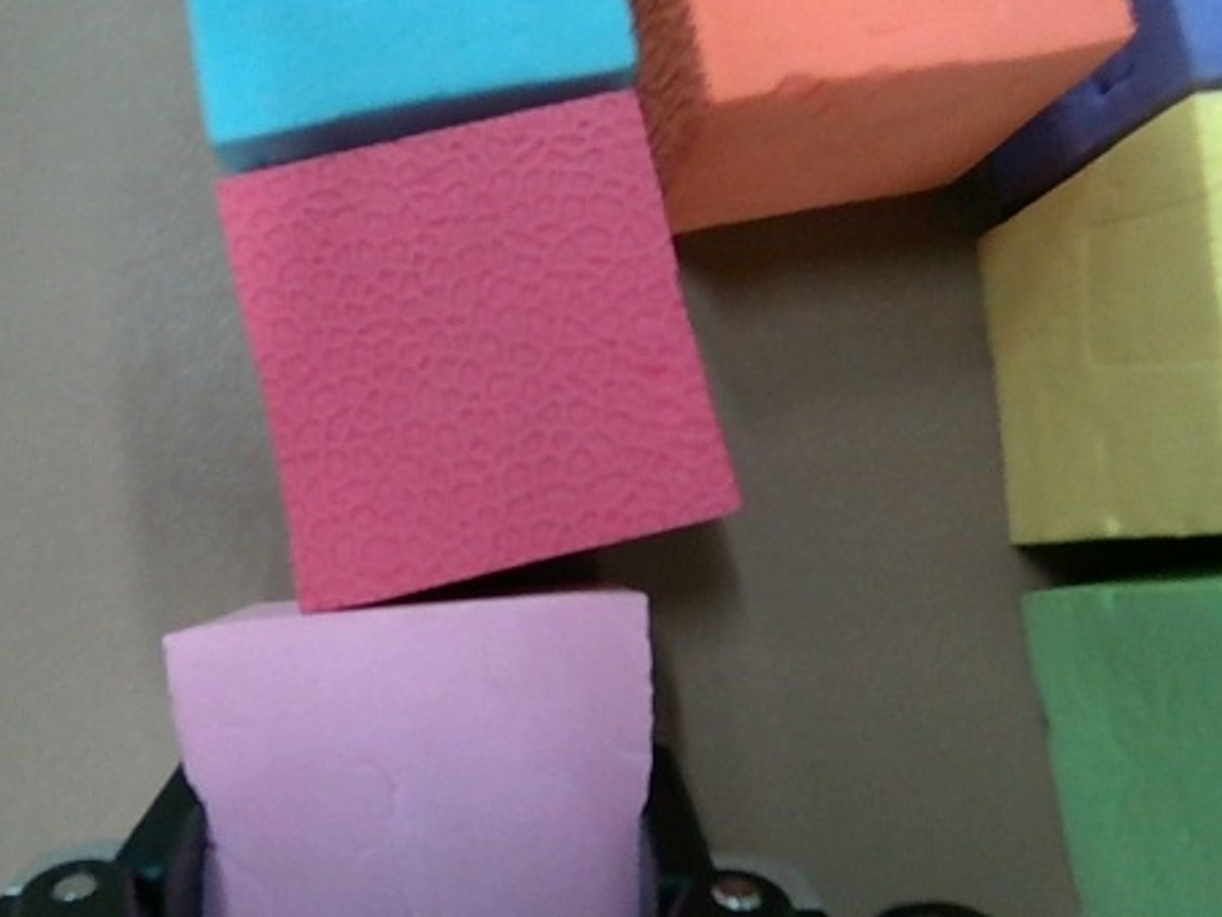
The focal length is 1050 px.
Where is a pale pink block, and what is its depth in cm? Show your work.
Position in the image: (416, 775)
Opposite edges: (210, 843), (636, 825)
Size in the image = √((636 - 210)² + (843 - 825)²) = 426 px
True size ≈ 5.4 cm
Distance from the camera = focal length × true size / size in the image = 1050 × 5.4 / 426 = 13.3 cm
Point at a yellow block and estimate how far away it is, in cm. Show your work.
Position in the image: (1172, 295)
Opposite edges: (1164, 115), (1183, 536)
Size in the image = √((1183 - 1164)² + (536 - 115)²) = 421 px
True size ≈ 5.9 cm
Distance from the camera = focal length × true size / size in the image = 1050 × 5.9 / 421 = 14.7 cm
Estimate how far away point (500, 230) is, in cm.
14.1
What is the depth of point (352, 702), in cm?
13.2
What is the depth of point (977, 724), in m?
0.191
